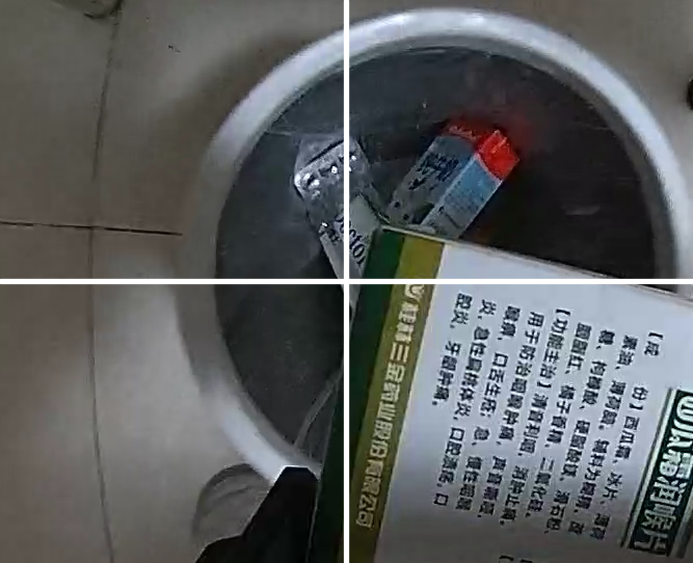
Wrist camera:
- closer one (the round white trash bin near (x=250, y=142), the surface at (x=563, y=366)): The surface at (x=563, y=366).
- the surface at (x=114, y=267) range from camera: 21.4 inches.
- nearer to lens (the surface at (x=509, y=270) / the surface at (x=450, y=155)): The surface at (x=509, y=270).
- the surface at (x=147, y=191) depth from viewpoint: 21.0 inches.
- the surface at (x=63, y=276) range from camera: 21.3 inches.
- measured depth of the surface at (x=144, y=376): 22.1 inches.
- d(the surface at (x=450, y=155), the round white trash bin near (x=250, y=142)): 6.7 inches.
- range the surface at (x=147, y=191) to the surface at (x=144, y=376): 6.4 inches.
